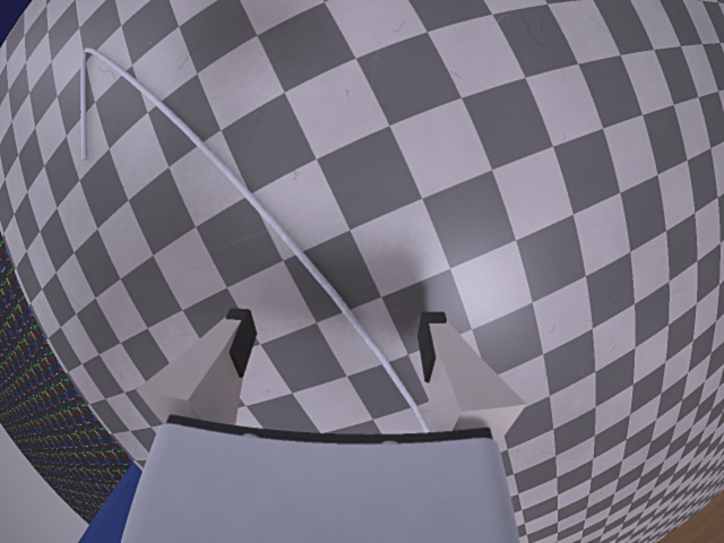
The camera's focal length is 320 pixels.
- How distant is the point at column 572, row 45 from the gripper fingertips?
a. 9.8 centimeters
b. 6.0 centimeters
c. 3.7 centimeters
d. 16.0 centimeters
- d. 16.0 centimeters
- What's the horizontal offset of the point at column 525, row 68 from the tool tip in this view?
a. right by 7.7 centimeters
b. left by 7.7 centimeters
- a. right by 7.7 centimeters
- By how much, and which way, is the point at column 661, row 230 off to the side of the gripper?
a. left by 16.6 centimeters
b. right by 16.6 centimeters
- b. right by 16.6 centimeters
